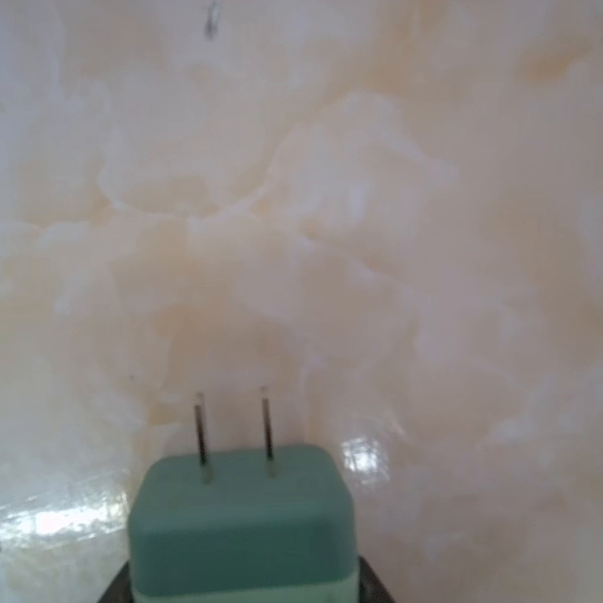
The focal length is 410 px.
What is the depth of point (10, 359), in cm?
9.1
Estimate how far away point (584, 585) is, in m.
0.101
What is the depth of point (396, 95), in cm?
8.4
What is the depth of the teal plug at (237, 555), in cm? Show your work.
True size ≈ 3.9 cm
Edge pixels: (130, 555), (357, 555)
Size in the image = 357 - 130 = 227 px
Distance from the camera = focal length * true size / size in the image = 410 * 3.9 / 227 = 7.0 cm
